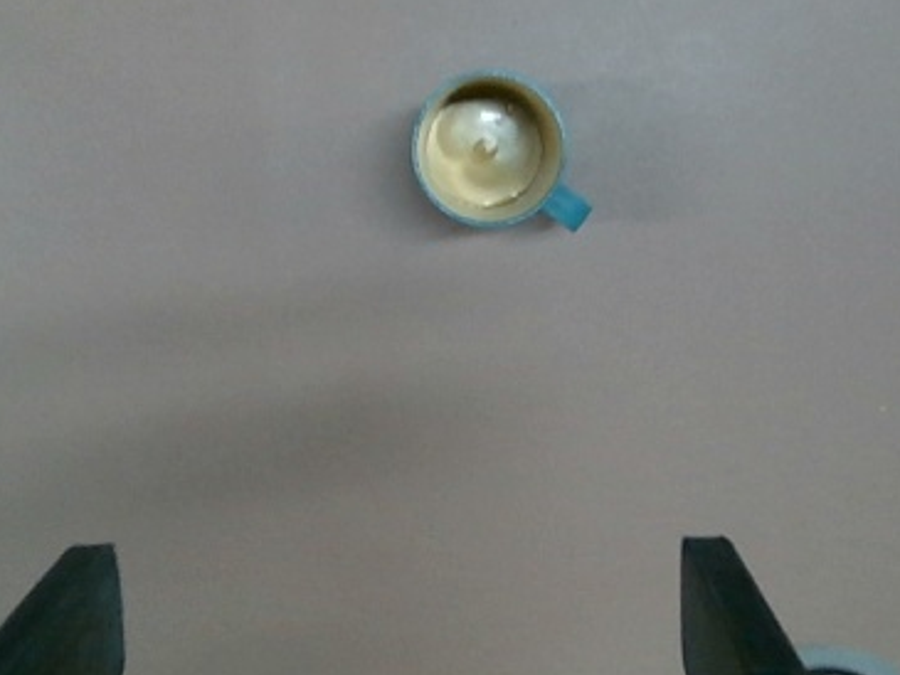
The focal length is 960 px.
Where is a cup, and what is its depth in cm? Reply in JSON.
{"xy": [489, 151], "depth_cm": 59.8}
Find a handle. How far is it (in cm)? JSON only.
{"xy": [565, 208], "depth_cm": 57.9}
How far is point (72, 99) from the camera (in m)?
0.60
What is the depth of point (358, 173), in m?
0.60
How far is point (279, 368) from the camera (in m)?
0.61
